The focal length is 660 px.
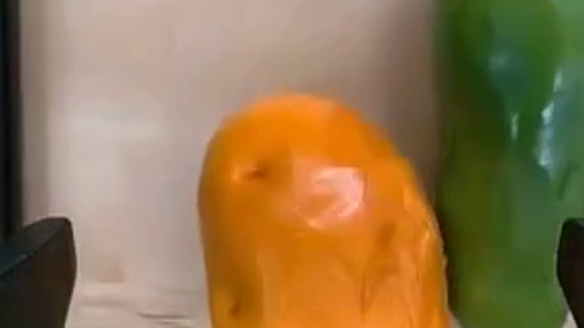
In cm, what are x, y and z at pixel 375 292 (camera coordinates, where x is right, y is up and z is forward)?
(1.9, -3.0, 15.7)

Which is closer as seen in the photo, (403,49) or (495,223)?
(495,223)

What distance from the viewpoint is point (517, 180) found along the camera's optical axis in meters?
0.163

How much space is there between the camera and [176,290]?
21.2 cm

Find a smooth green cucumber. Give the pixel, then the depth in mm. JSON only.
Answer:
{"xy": [528, 51], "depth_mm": 154}

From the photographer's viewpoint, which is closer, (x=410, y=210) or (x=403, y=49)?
(x=410, y=210)

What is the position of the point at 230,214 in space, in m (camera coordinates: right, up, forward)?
(-0.015, -0.012, 0.160)

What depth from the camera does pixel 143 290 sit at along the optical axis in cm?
21.3

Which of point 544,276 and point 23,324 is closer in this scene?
point 23,324

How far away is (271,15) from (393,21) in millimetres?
36

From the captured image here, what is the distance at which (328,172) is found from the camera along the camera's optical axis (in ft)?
0.520

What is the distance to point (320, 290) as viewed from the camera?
155 millimetres

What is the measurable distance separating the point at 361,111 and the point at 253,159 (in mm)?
50

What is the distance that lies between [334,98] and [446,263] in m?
0.058

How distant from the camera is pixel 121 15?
0.201 metres

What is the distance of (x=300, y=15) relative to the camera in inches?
7.73

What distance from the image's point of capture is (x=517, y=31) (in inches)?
5.99

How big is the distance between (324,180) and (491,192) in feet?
0.139
